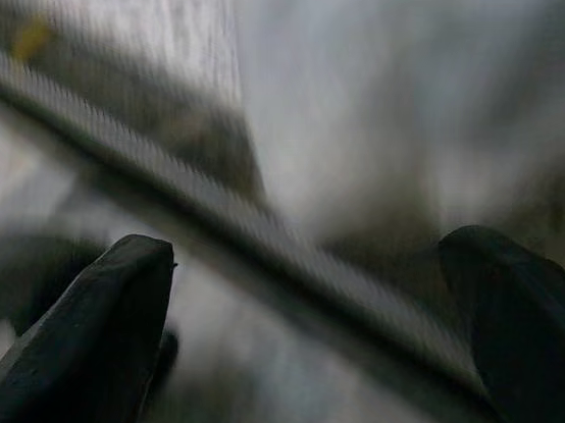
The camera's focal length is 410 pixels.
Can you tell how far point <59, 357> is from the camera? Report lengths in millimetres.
57 millimetres
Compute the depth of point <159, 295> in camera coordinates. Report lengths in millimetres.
89 millimetres
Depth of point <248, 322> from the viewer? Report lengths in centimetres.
61.7 centimetres
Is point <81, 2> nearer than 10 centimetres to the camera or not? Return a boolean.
false
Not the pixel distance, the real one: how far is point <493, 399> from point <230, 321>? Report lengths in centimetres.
56.7 centimetres
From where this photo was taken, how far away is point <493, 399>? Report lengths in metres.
0.080 metres
